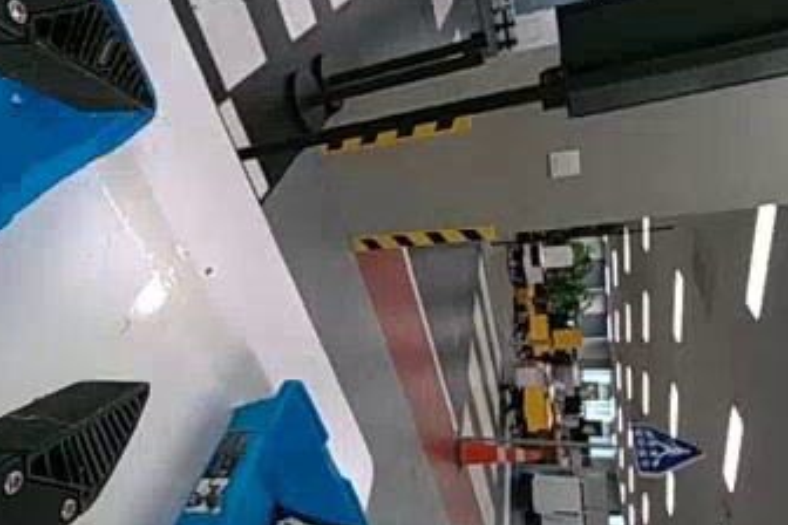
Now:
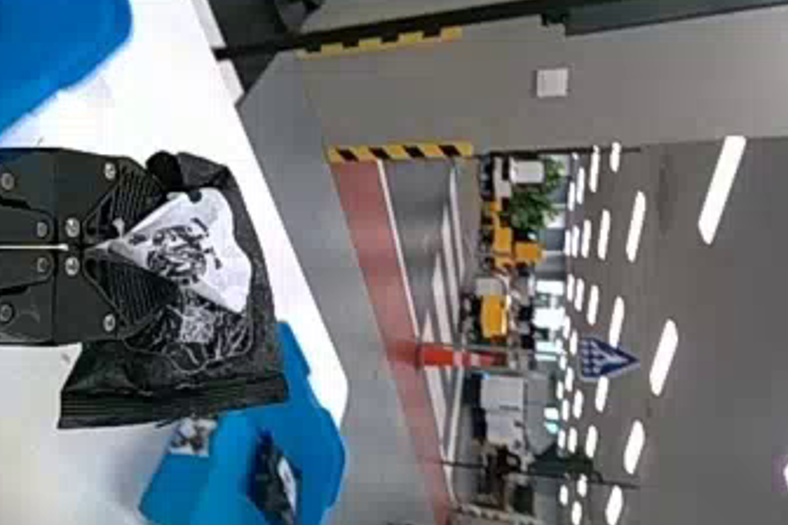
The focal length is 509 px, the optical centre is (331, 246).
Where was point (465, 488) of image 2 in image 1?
out of view
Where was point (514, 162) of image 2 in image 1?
[543, 248]
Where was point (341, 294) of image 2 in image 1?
[372, 385]
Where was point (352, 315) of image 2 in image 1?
[385, 407]
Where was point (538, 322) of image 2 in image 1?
[587, 414]
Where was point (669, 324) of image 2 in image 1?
[733, 411]
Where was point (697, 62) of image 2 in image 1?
[706, 136]
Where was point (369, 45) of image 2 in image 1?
[386, 139]
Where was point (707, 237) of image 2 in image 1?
[755, 314]
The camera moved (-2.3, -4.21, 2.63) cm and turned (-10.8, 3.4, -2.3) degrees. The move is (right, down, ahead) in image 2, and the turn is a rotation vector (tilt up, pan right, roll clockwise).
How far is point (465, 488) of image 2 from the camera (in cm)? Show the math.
Same point in image 1: out of view, so can't triangulate
Estimated depth ≈ 748.9 cm
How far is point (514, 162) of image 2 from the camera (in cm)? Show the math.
Same point in image 1: (543, 248)
Lens distortion: small
Corrected for the turn = (543, 248) rotated by (10.8, -3.4, 2.3) degrees = (513, 160)
Disparity in y = 160 − 162 = -2 px, too small to triangulate
Estimated depth ≈ 947.6 cm
